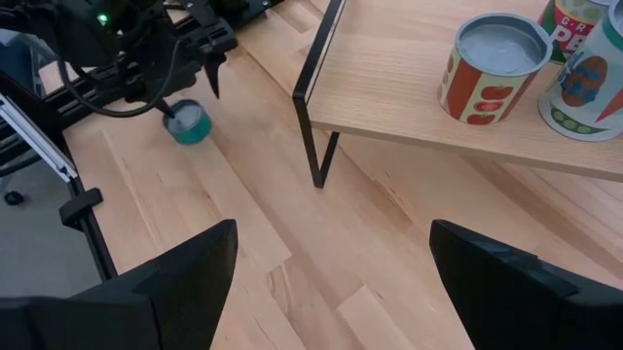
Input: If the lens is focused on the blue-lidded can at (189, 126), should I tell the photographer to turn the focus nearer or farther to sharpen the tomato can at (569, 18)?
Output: nearer
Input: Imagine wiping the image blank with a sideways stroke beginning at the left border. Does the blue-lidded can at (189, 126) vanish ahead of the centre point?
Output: yes
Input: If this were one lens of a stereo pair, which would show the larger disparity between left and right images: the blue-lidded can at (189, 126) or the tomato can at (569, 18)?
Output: the tomato can
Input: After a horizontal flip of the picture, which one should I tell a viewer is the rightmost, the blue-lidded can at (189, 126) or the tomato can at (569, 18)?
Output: the blue-lidded can
